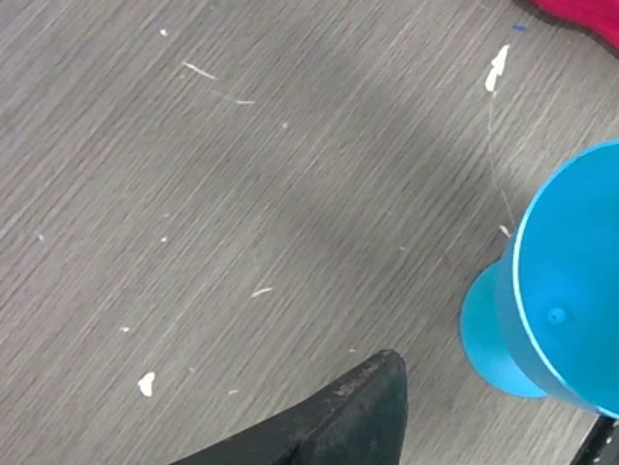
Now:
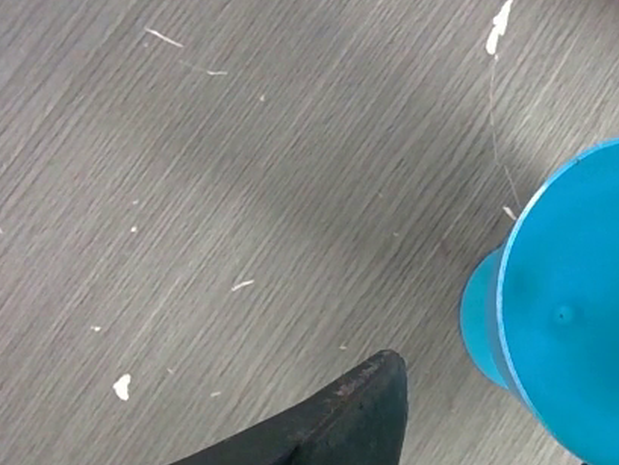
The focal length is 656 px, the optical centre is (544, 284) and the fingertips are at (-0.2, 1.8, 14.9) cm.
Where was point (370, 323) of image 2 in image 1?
[377, 328]
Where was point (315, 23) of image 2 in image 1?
[334, 61]
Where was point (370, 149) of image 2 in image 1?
[380, 172]
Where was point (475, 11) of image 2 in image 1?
[476, 54]
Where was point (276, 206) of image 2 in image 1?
[294, 221]
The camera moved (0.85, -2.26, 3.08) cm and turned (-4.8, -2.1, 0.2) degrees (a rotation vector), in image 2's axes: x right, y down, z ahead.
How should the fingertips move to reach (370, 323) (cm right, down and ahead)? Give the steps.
Same point in image 1: (377, 328)
Lens distortion: small
With the camera's turn undone = (377, 328) rotated by (4.8, 2.1, -0.2) degrees = (403, 273)
Parallax in y = 273 - 323 = -50 px
Pixels from centre = 273 - 284 = -11 px
Depth = (focal length × move down - pixels from centre × move ahead) / parallax = (656 × (-2.26) - (-11) × 3.08) / (-50) = (-1482.56 - (-33.88)) / (-50) = -1448.68 / (-50) = 29.0 cm
Right of the camera = (x - centre x) × depth / focal length = (370 - 544) × 29.0 / 656 = -7.7 cm
Down from the camera = (y - centre y) × depth / focal length = (323 - 284) × 29.0 / 656 = 1.7 cm
From the fingertips = (right, down, depth) - fingertips = (-7.7, 1.7, 29.0) - (-0.2, 1.8, 14.9) = (-7.5, -0.1, 14.1) cm
Between the fingers? no
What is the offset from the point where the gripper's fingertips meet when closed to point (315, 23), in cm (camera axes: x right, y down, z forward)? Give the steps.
Same point in image 1: (334, 61)
Lens distortion: small
With the camera's turn undone = (334, 61) rotated by (4.8, 2.1, -0.2) degrees = (353, 1)
Parallax in x = 353 - 315 = 38 px
Pixels from centre = 353 - 544 = -191 px
Depth = (focal length × move right - pixels from centre × move ahead) / parallax = (656 × 0.85 - (-191) × 3.08) / 38 = (557.6 - (-588.28)) / 38 = 1145.88 / 38 = 30.2 cm
Right of the camera ≈ -10.7 cm
Down from the camera ≈ -12.2 cm
From the fingertips = (right, down, depth) - fingertips = (-10.7, -12.2, 30.2) - (-0.2, 1.8, 14.9) = (-10.5, -14.0, 15.3) cm
Between the fingers? no
